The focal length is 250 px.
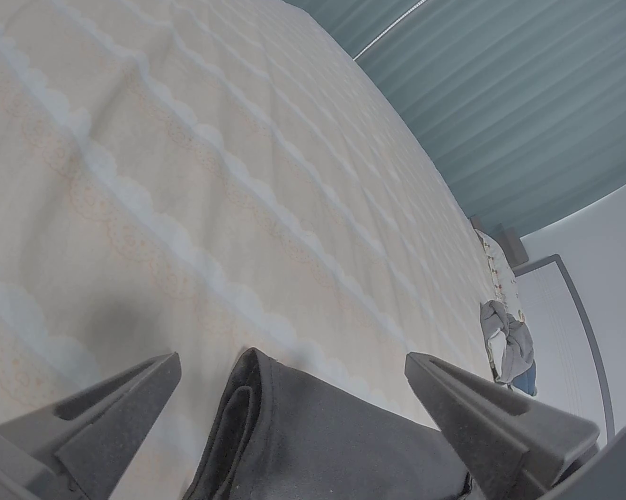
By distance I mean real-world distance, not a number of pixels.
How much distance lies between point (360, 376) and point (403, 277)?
0.533 ft

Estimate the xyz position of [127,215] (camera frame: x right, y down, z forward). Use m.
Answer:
(-0.093, -0.017, 0.103)

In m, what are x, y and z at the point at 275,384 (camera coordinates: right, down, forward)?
(-0.019, 0.071, 0.119)

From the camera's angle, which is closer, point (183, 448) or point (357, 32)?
point (183, 448)

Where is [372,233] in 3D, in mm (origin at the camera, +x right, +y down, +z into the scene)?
(71, -19, 289)

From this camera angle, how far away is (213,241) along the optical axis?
13.6 cm

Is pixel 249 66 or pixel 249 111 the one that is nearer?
pixel 249 111

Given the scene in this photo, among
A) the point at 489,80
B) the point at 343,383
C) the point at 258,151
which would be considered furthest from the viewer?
the point at 489,80

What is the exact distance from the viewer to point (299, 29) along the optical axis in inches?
20.93

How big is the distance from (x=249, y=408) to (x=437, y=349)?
0.298 meters

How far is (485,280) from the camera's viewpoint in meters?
0.897

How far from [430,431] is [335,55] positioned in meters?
0.940

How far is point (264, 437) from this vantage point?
0.101m

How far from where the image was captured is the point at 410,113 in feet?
4.175

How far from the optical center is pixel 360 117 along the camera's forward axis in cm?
48.4

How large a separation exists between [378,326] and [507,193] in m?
1.827

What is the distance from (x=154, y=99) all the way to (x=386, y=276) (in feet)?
0.909

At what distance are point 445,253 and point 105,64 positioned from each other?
64.1cm

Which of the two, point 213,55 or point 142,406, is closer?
point 142,406

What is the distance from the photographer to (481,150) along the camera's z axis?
1.296 m

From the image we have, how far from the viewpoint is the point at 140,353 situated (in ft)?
0.287

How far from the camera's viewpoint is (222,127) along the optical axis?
0.574 feet

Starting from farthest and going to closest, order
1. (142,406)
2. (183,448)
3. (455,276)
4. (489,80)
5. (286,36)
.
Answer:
1. (489,80)
2. (455,276)
3. (286,36)
4. (183,448)
5. (142,406)
